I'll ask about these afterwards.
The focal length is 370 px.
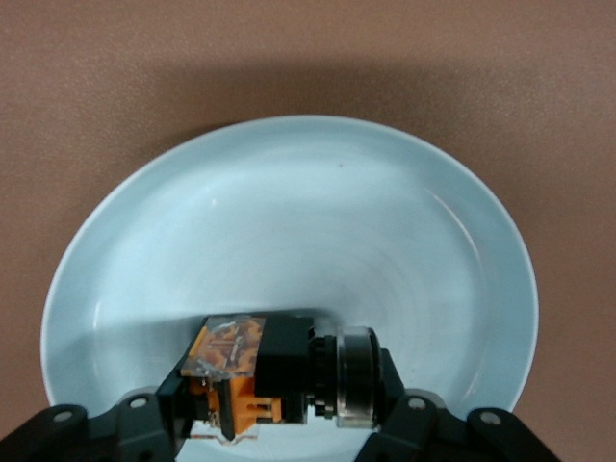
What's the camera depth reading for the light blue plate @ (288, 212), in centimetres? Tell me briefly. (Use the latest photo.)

Looks like 13.6 centimetres.

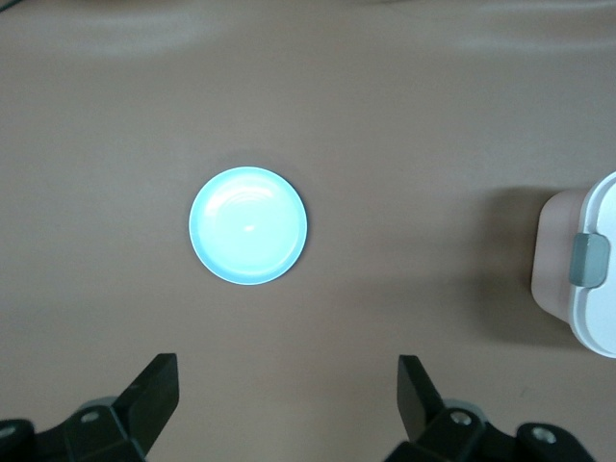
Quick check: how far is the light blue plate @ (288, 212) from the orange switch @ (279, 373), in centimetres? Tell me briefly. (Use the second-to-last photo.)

It's about 5.6 centimetres.

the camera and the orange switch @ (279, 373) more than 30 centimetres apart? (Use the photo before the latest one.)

nope

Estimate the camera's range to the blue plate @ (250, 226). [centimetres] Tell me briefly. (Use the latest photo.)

Roughly 59.8 centimetres.

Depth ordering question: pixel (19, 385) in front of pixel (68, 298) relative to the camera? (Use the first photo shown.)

nope

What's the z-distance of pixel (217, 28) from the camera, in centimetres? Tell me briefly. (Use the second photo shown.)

Looks like 58.6 centimetres.

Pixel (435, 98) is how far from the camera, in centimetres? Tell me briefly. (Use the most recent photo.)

Roughly 58.8 centimetres from the viewpoint.

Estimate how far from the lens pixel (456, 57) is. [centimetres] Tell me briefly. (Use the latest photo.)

The camera is 58.3 centimetres from pixel (456, 57).

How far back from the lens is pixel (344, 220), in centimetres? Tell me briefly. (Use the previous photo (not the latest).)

13.9 centimetres, roughly.

